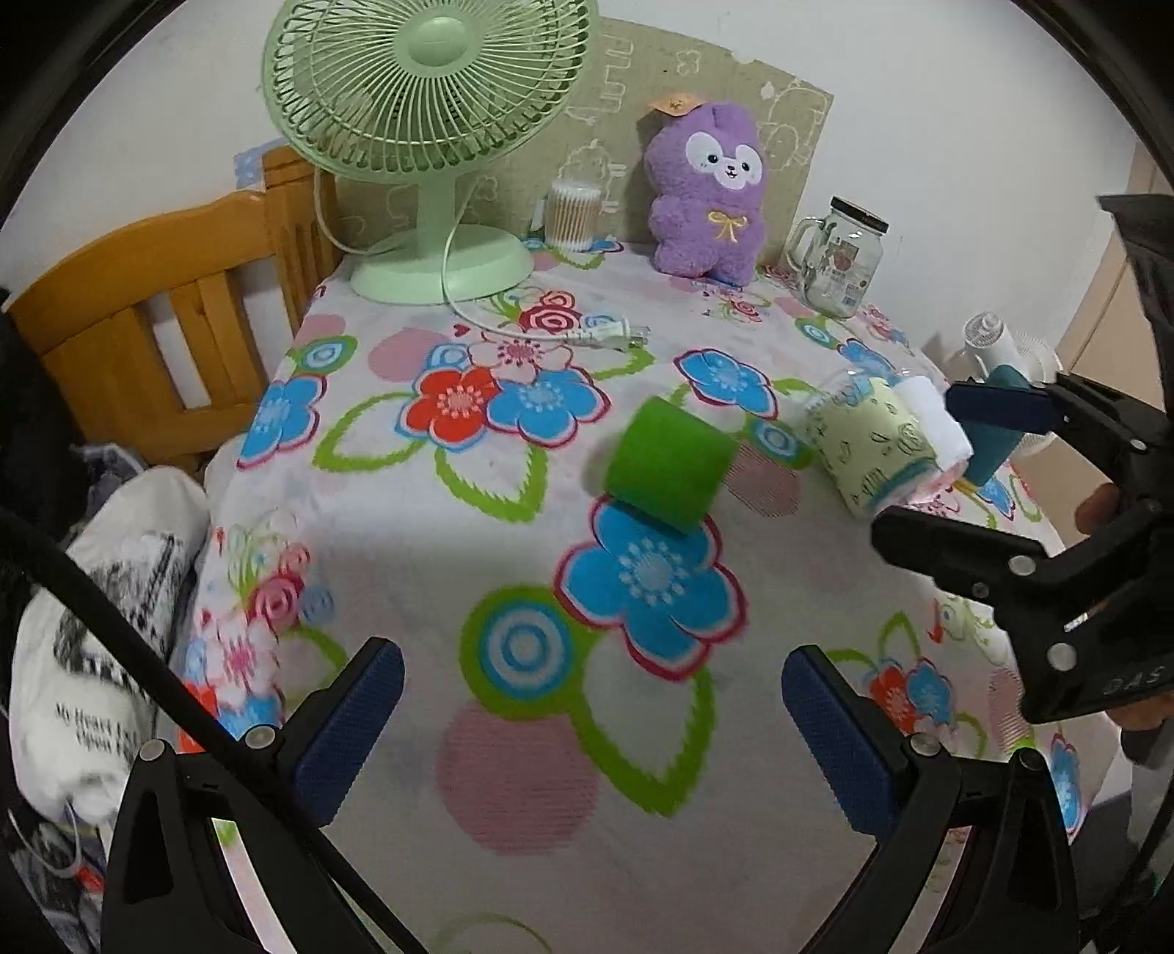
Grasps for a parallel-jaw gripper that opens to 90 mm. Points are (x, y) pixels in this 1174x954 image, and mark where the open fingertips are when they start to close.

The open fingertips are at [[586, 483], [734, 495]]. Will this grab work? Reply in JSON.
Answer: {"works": true}

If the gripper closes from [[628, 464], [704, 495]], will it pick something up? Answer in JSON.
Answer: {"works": false, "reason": "too_narrow"}

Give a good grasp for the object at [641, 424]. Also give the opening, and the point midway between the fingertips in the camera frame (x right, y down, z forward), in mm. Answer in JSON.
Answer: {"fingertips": [[592, 448], [740, 512]], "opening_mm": 76, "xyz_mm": [35, -15, 209]}

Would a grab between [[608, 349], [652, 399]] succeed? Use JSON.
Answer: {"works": false, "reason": "finger_hits_object"}

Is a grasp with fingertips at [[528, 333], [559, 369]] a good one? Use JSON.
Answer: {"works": false, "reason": "misses"}

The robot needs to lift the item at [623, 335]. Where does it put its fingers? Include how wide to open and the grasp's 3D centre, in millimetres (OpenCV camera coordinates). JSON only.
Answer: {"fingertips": [[580, 326], [613, 361]], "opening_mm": 48, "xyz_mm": [4, -118, 298]}

